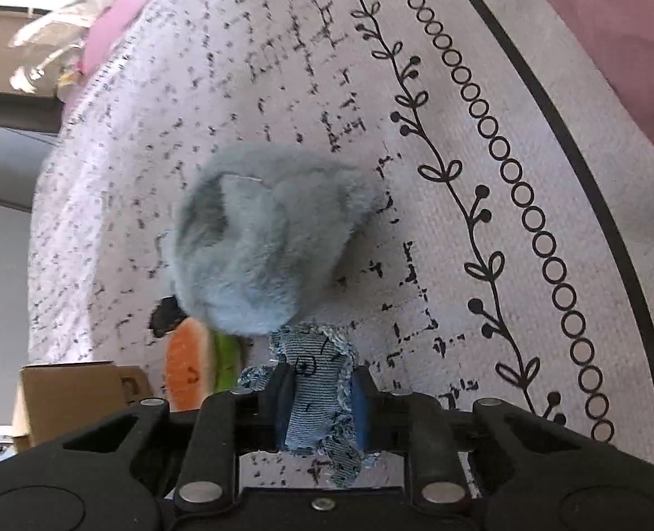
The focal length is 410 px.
point (378, 63) depth ... 196 mm.
point (624, 52) depth ... 117 mm.
sensor-to-point (312, 97) distance ... 219 mm.
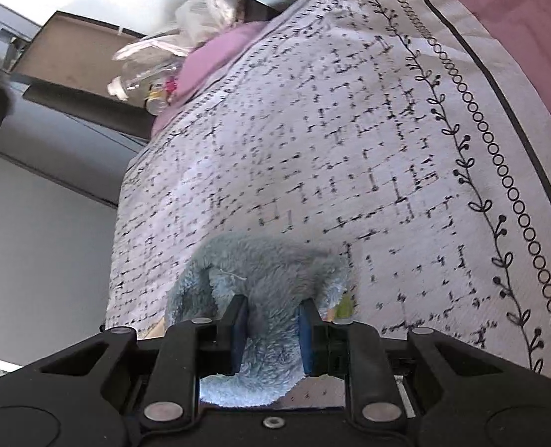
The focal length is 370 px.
point (361, 337) depth ... 89 mm.
point (159, 317) depth ... 530 mm.
sensor-to-point (498, 146) distance ... 258 mm.
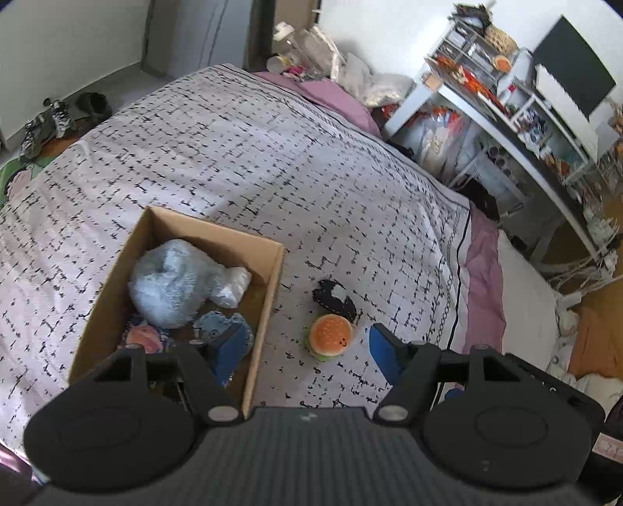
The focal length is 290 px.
point (119, 73) depth ... 1064 mm.
point (335, 427) depth ... 55 mm.
sensor-to-point (241, 21) distance ... 918 mm.
